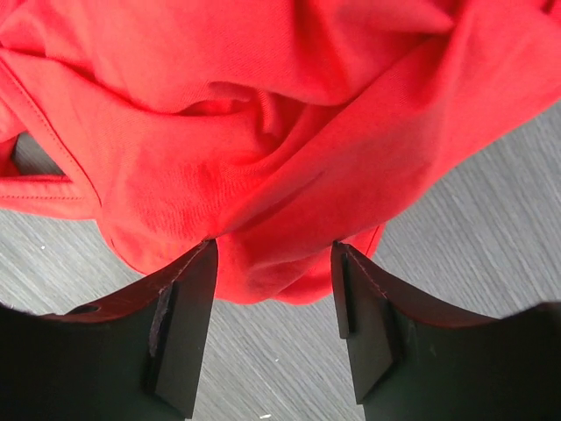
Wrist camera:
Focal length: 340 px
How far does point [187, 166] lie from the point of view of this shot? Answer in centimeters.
Approx. 12.9 centimeters

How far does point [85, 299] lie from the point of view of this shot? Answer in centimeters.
Approx. 22.7 centimeters

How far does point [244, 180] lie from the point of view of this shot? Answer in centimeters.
Approx. 13.0 centimeters

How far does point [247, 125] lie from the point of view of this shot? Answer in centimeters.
Approx. 12.1 centimeters

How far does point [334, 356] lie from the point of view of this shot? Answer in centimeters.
Approx. 22.9 centimeters

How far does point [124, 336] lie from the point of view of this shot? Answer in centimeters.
Approx. 6.2 centimeters

